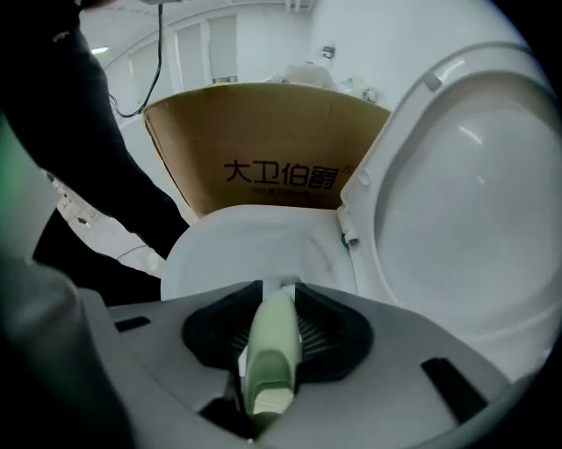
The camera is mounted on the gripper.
Tell me the distance from the viewpoint to pixel (373, 232).
1: 12.5in
2: 2.7in
3: 4.5in
4: 7.5in
4
is the camera less than 20in away from pixel (334, 124)
1: Yes
2: No
1
In terms of distance to the camera, which is greater: pixel (289, 324) or pixel (308, 242)?
1: pixel (289, 324)
2: pixel (308, 242)
2
How far back from the lens is pixel (304, 181)?
1: 22.1in
2: 15.6in
3: 11.0in
2
Is the camera closer to pixel (282, 311) than to pixel (359, 205)?
1: No
2: Yes
2
